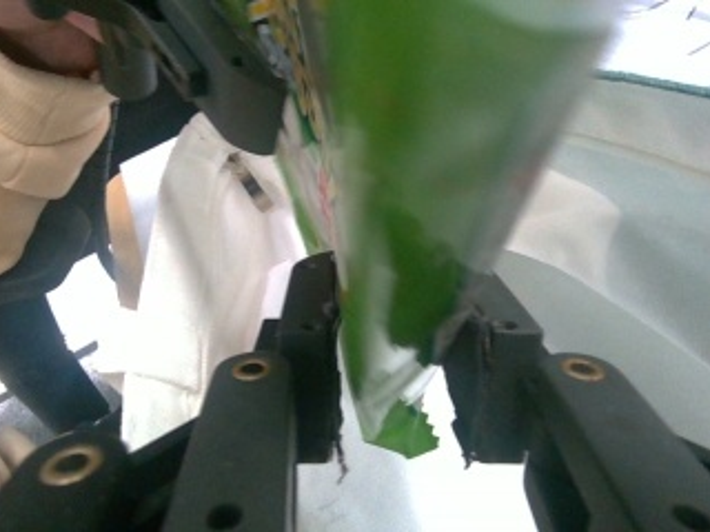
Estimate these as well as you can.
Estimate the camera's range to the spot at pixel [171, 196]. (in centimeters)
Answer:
21.6 centimetres
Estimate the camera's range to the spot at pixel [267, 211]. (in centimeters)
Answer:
25.7 centimetres
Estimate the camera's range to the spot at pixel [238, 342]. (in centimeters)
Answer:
21.2 centimetres
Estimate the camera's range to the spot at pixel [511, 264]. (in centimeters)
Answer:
23.3 centimetres
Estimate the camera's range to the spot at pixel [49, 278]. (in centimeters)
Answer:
34.6 centimetres
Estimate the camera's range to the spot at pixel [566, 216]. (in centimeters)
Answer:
21.7 centimetres
